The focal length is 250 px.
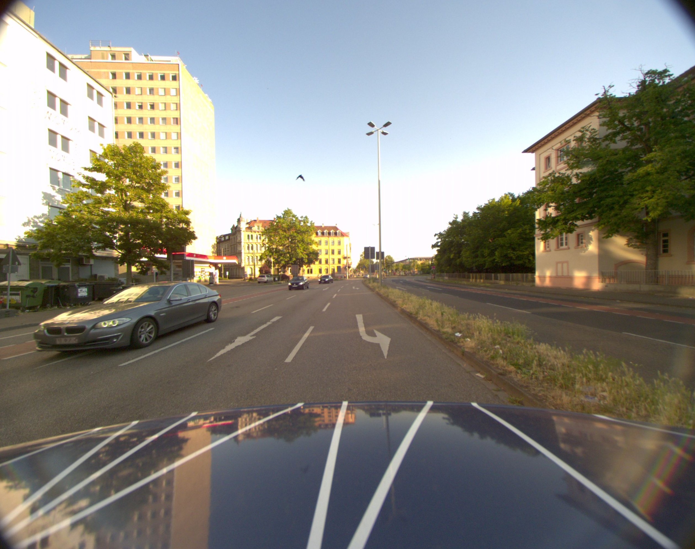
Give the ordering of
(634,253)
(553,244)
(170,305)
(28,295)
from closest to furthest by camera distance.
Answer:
(170,305)
(28,295)
(634,253)
(553,244)

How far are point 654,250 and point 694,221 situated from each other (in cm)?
233

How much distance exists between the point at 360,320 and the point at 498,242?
26201 mm

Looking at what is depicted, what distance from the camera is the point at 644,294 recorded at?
14.7 m

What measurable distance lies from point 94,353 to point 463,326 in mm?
8102

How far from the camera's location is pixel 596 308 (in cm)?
1122

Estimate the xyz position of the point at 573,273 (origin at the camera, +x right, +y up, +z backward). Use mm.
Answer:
(17352, 79, -19424)

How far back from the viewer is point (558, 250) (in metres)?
20.7

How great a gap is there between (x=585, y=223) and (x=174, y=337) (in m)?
25.6

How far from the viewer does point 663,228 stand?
16799 mm

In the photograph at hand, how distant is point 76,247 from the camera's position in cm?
1445

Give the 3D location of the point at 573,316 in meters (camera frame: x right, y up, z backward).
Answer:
(8.10, -1.52, -9.08)

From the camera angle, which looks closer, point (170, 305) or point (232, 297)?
point (170, 305)

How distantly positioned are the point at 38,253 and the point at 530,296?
105ft

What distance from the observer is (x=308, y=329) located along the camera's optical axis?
7.68m

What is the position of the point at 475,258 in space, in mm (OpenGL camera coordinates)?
(16824, 2062, -33197)

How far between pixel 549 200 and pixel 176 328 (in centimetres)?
2071

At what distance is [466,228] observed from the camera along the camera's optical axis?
124 ft

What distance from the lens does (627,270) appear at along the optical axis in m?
17.4

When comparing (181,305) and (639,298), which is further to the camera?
(639,298)

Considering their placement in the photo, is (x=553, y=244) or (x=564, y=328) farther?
(x=553, y=244)

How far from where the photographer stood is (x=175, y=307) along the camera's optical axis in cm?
671

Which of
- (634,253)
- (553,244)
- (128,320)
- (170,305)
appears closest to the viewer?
(128,320)
